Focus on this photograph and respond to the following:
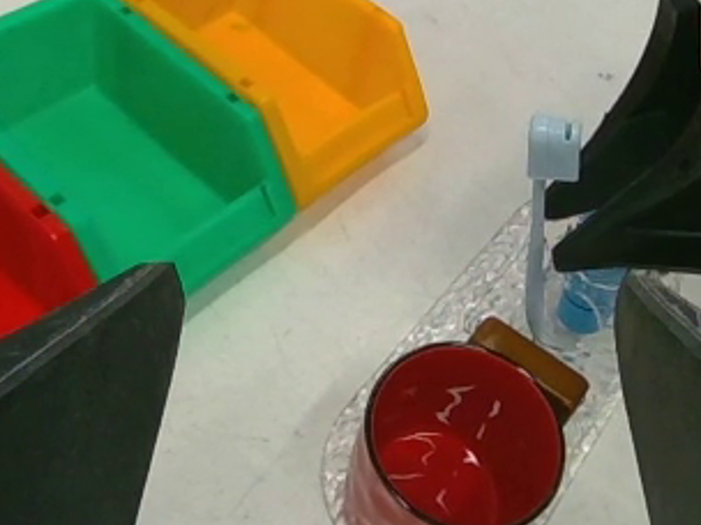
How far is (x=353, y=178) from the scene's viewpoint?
0.58 meters

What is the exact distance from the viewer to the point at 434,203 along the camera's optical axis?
577 mm

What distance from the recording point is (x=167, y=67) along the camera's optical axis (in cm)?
51.2

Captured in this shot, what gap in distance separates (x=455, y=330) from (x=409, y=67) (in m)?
0.17

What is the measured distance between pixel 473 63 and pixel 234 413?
0.33 meters

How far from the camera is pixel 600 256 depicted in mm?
385

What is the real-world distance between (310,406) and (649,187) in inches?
8.60

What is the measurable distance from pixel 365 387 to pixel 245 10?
29.2 cm

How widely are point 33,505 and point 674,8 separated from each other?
0.32m

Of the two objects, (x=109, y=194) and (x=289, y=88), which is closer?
(x=109, y=194)

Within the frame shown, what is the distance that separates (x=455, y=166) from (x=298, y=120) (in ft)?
0.35

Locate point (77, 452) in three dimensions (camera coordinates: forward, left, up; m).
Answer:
(0.114, 0.032, -0.023)

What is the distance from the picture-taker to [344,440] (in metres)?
0.48

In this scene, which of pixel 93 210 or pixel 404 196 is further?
pixel 404 196

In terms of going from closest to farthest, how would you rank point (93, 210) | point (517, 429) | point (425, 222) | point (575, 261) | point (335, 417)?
point (575, 261) < point (517, 429) < point (335, 417) < point (93, 210) < point (425, 222)

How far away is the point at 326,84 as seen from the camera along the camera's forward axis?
2.018ft

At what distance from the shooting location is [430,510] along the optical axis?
452 millimetres

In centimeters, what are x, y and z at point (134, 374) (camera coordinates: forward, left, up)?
(13.4, 3.0, -1.6)

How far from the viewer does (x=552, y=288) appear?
0.53m

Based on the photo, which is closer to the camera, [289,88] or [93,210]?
[93,210]

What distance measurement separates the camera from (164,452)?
1.508 feet

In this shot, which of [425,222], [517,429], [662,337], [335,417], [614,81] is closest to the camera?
[662,337]

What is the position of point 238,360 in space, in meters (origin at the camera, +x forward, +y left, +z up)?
(0.494, 0.058, -0.051)
